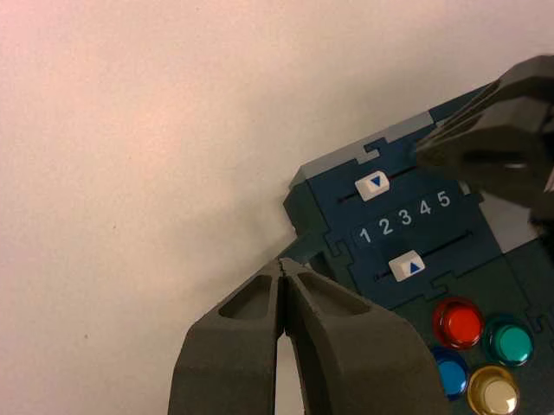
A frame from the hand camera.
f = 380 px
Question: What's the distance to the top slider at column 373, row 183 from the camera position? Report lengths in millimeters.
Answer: 238 mm.

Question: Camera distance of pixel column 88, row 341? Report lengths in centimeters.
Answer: 30.4 cm.

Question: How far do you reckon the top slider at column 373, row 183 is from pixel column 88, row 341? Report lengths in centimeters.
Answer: 26.0 cm.

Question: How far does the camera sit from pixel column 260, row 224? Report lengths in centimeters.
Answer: 33.0 cm.

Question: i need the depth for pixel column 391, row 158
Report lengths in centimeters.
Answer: 25.7 cm.

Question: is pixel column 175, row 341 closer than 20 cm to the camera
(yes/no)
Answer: No.

